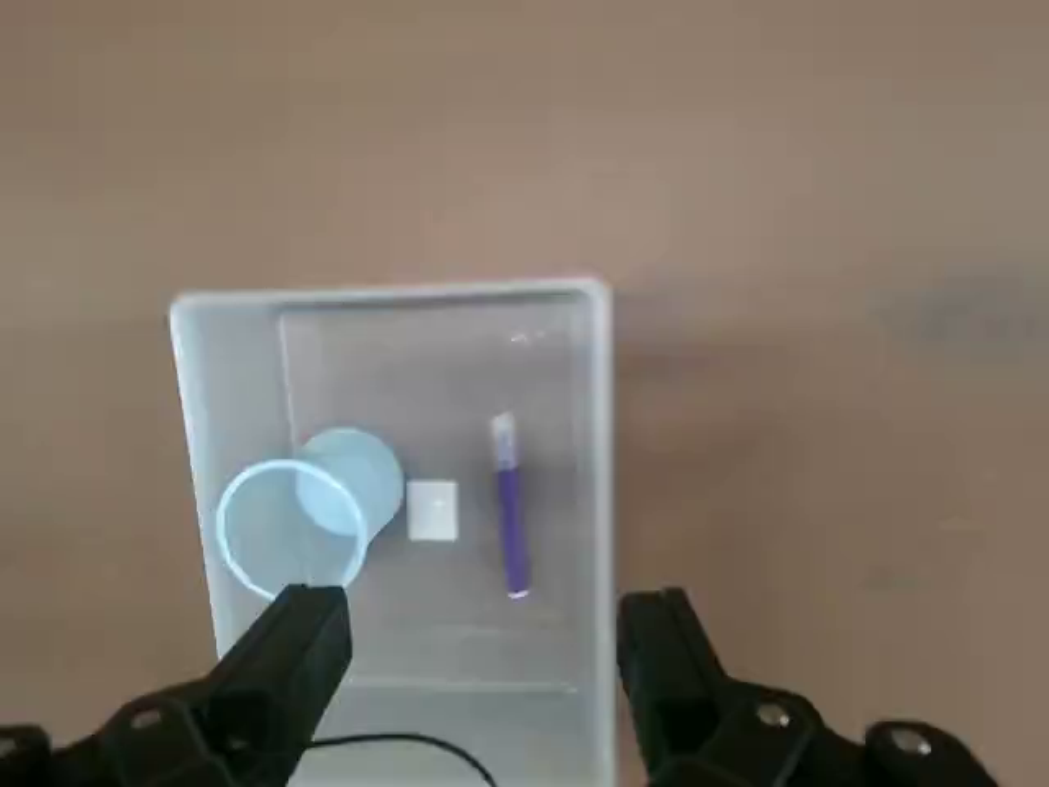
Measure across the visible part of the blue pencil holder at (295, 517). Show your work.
True size ≈ 12.4 cm
Edges: (224, 560), (402, 478)
Size in pixels = √((402 - 224)² + (560 - 478)²) = 196 px
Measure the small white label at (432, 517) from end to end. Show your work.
True size ≈ 4.6 cm
Edges: (432, 481), (432, 541)
Size in pixels = 541 - 481 = 60 px
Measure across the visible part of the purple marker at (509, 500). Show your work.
True size ≈ 13.8 cm
Edges: (501, 413), (520, 598)
Size in pixels = √((520 - 501)² + (598 - 413)²) = 186 px
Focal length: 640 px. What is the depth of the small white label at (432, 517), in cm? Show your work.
Distance = focal length × true size / size in pixels = 640 × 4.6 / 60 = 49.1 cm
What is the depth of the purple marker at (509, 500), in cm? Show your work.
Distance = focal length × true size / size in pixels = 640 × 13.8 / 186 = 47.5 cm
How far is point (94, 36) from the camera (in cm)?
42.0
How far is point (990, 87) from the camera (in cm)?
39.1
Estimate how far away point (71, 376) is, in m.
0.465
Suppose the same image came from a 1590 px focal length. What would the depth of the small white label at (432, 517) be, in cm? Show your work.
Distance = focal length × true size / size in pixels = 1590 × 4.6 / 60 = 121.9 cm
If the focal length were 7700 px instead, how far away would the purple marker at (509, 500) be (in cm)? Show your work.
Distance = focal length × true size / size in pixels = 7700 × 13.8 / 186 = 571.3 cm
